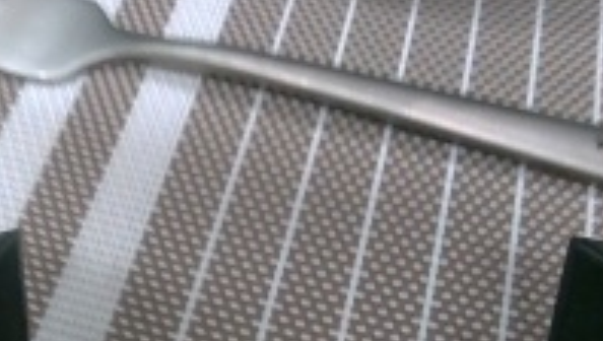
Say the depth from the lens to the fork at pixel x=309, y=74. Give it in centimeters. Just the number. 12.9
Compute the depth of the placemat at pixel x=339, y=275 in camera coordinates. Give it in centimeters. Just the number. 11.4
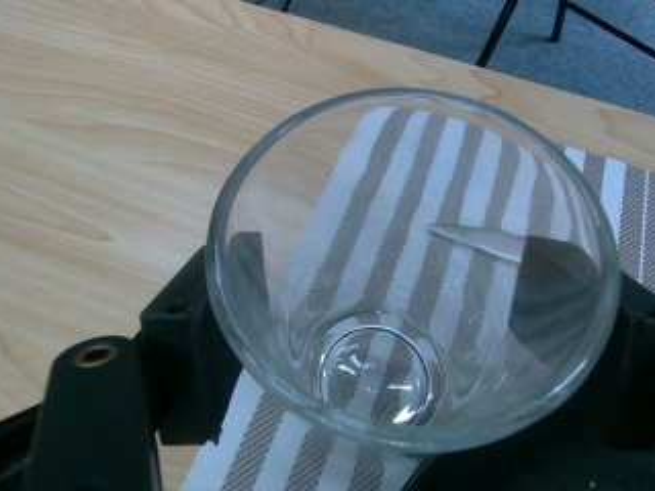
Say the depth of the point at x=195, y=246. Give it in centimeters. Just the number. 22.1
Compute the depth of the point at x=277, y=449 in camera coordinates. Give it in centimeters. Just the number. 17.8
